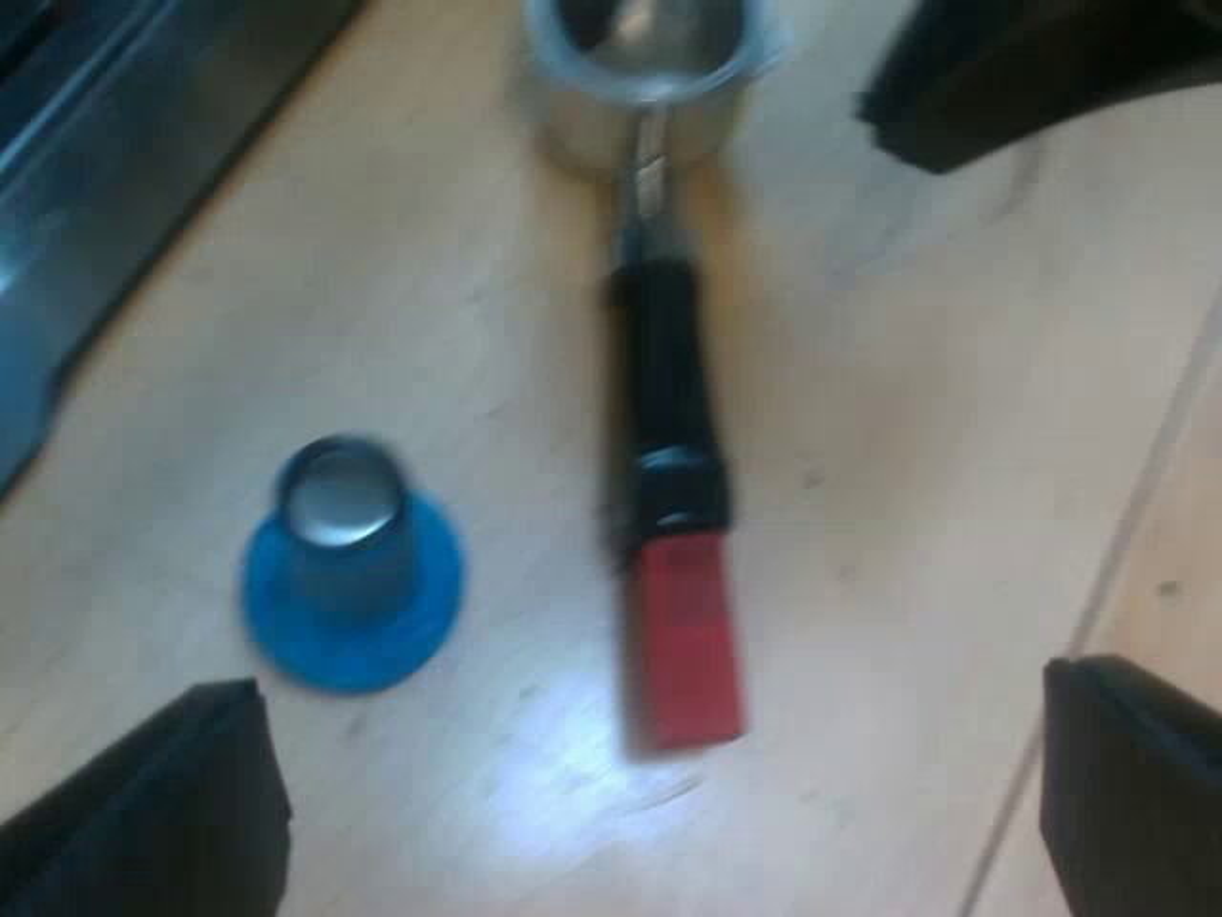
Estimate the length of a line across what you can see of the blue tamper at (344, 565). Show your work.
Actual size ≈ 4.9 cm
Endpoints: (260, 525), (455, 618)
Size in the image = sqrt((455 - 260)^2 + (618 - 525)^2) = 216 px
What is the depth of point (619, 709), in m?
0.280
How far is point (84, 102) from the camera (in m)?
0.244
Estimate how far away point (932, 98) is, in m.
0.219
